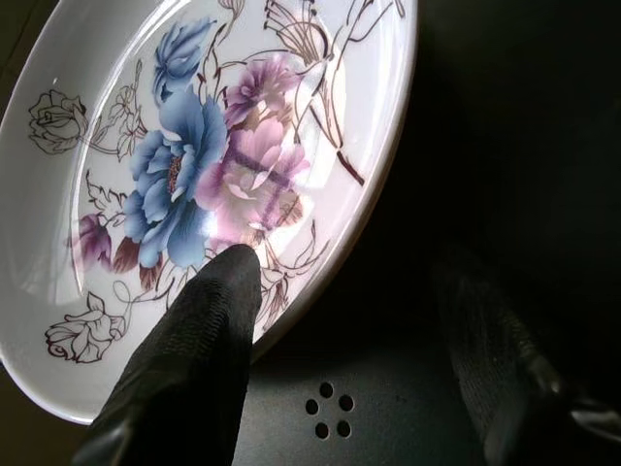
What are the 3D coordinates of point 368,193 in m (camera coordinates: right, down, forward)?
(0.013, -0.008, 0.089)

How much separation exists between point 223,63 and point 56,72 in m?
0.102

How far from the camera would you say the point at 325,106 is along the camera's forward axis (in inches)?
4.83

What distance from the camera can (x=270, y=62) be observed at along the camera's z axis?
0.478 ft

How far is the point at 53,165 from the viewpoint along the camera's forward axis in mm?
199

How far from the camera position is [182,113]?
0.175 metres

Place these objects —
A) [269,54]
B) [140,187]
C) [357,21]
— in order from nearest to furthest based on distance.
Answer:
[357,21]
[269,54]
[140,187]

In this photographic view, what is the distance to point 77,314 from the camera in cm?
16.4

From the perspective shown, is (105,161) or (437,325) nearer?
(437,325)

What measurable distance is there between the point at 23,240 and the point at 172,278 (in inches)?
3.47

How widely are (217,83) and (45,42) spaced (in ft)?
0.344

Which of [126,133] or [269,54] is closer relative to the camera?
[269,54]

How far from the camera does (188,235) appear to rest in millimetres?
153

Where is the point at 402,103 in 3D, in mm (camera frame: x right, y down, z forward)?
(20, -27, 84)

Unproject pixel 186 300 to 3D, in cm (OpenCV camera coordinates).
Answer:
(-2.3, 1.4, 7.4)

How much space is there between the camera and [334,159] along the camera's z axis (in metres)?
0.115

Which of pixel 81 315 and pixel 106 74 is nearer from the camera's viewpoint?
pixel 81 315

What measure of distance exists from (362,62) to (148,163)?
11.4cm

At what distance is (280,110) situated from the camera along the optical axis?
0.449 feet

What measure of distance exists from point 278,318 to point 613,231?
0.258 feet

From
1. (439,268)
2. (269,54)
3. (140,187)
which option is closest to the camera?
(439,268)

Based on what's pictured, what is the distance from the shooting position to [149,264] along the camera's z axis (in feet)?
0.534

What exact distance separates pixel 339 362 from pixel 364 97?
7.4 centimetres
